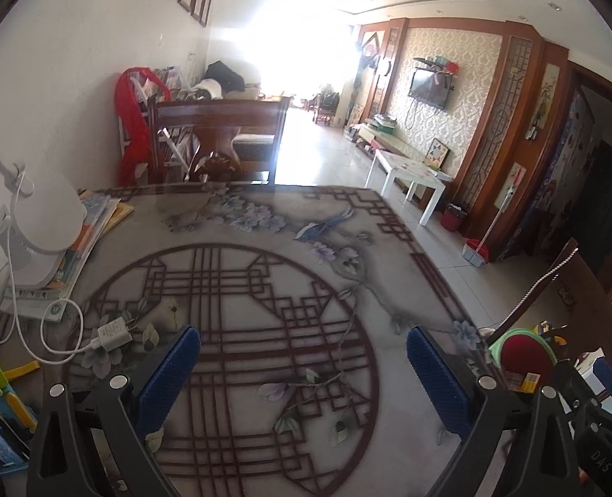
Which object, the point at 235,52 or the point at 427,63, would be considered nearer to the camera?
the point at 427,63

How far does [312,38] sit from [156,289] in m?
5.262

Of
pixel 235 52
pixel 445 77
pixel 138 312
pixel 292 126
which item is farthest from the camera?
pixel 292 126

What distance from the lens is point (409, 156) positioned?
2.649 meters

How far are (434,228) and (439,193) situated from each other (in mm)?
370

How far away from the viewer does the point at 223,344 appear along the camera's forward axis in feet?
0.965

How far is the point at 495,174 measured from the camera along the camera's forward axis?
1.787m

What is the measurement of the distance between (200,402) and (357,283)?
0.995ft

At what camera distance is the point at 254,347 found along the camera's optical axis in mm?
302

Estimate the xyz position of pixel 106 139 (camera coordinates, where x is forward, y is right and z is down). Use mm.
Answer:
(636, -697, -393)

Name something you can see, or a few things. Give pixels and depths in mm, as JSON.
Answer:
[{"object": "patterned table", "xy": [237, 227], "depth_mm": 478}]

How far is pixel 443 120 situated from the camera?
240.4 centimetres

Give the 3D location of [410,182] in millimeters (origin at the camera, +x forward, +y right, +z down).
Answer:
(2580, 1144, -727)

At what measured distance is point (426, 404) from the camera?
0.268 m

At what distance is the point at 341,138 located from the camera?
3.956m

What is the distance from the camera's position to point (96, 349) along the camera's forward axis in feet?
0.760

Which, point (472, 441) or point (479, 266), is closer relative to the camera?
point (472, 441)

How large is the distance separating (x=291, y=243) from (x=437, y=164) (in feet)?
9.090
